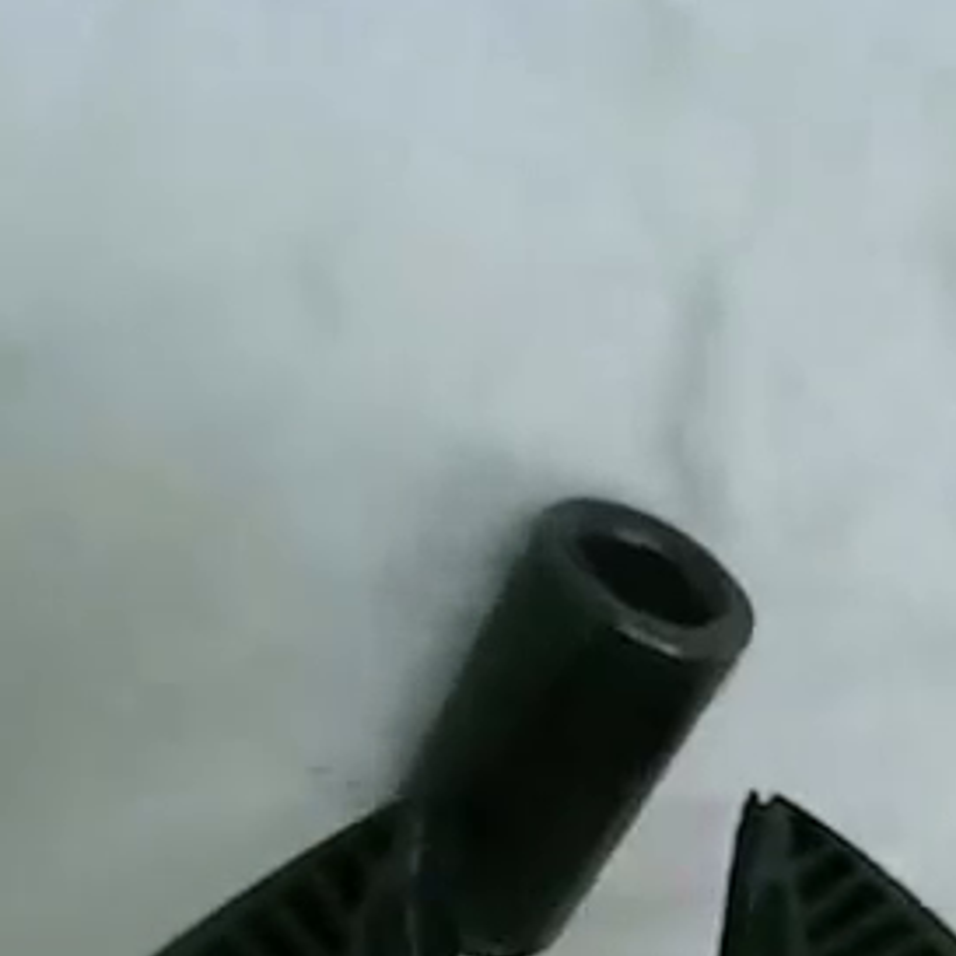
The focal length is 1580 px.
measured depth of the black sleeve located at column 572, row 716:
0.12 m
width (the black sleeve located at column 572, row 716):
0.02 m
